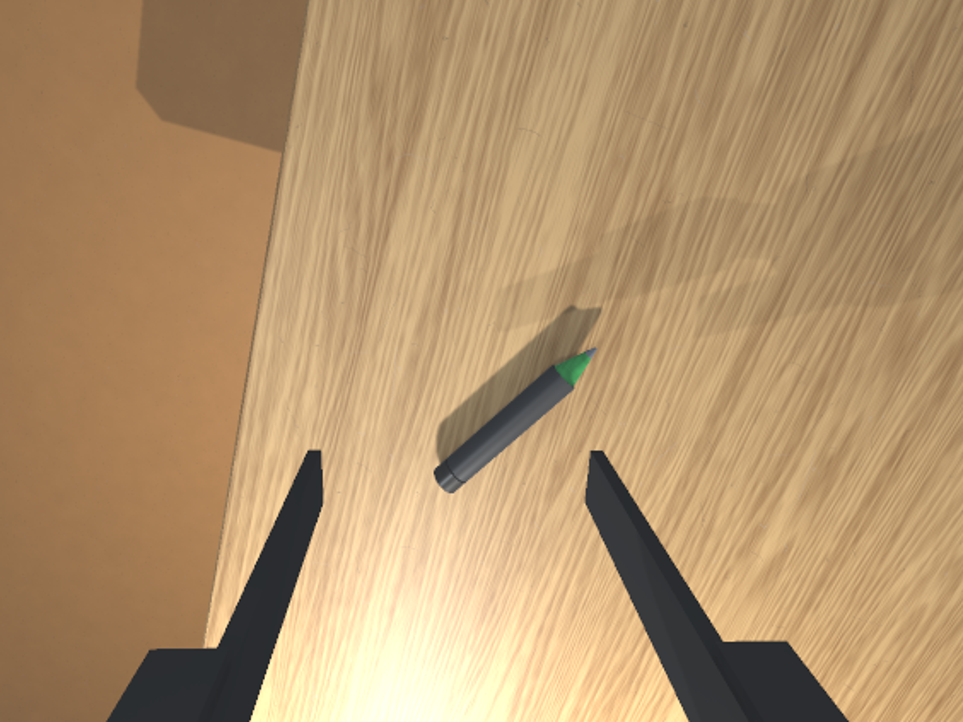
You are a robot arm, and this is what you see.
To line the gripper up with the point at (755, 601) in its own frame, it must move 6.8 inches down.
Seen from the hand camera, aiming at the point at (386, 477) calls for a shift down.
Relative to the gripper's fingertips, the point at (545, 203) is positioned 2.0 inches to the right, 3.4 inches up and 4.3 inches forward.
In the photo, the marker @ (511, 422) is found to the right of the gripper.
With respect to the gripper tips, the lateral displacement of the point at (755, 601) is 8.1 inches to the right.
